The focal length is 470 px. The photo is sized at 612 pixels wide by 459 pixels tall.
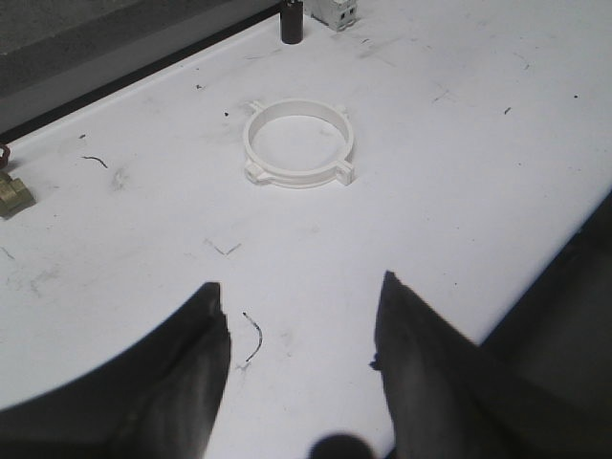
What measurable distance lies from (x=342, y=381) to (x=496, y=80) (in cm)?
43.0

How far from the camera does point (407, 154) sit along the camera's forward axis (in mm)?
514

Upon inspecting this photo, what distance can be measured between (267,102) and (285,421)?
1.186 ft

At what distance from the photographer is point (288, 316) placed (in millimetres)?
395

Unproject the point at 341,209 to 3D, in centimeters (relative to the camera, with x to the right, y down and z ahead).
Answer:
(3.5, 0.2, 46.6)

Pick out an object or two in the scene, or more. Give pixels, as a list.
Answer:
- ring (297,144)

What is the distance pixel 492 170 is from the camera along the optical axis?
1.639 feet

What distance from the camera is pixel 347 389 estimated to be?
1.177ft

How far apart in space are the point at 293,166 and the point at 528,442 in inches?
17.75

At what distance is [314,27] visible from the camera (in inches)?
26.34

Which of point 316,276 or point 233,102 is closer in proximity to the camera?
point 316,276

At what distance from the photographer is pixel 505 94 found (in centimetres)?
57.9

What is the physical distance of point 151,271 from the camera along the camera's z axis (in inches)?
16.58

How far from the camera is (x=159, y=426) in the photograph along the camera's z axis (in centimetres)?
7.4

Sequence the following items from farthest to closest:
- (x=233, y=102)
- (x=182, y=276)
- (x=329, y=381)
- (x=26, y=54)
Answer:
(x=233, y=102) > (x=26, y=54) > (x=182, y=276) > (x=329, y=381)

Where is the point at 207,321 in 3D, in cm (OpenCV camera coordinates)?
(-2.1, 2.4, 10.1)

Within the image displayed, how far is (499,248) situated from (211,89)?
377mm

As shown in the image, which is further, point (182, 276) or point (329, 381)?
point (182, 276)
